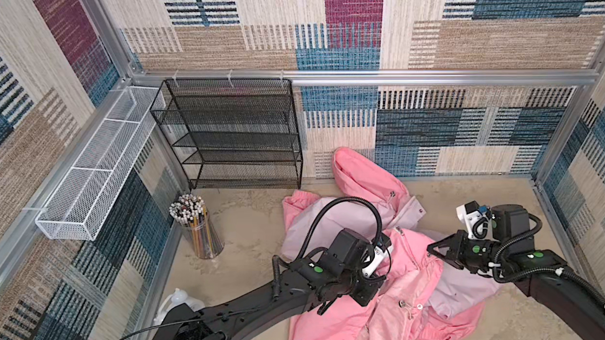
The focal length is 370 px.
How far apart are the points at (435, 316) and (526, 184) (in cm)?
59.8
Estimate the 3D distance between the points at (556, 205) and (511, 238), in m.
0.646
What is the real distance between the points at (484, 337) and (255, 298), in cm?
60.4
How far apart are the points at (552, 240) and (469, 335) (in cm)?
41.9
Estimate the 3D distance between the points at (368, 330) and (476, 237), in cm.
33.6
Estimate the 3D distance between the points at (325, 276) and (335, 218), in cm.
44.7
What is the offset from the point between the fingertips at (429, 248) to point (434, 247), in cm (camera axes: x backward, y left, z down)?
1.1, -1.1, -0.2
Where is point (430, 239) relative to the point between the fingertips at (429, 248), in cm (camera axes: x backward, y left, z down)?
-0.4, -0.3, -2.1
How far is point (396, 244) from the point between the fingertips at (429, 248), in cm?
7.5
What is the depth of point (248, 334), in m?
0.513
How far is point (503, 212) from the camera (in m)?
0.676
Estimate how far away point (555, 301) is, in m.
0.568
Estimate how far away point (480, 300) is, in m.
0.930
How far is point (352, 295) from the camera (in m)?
0.773
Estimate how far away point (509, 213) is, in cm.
65.9
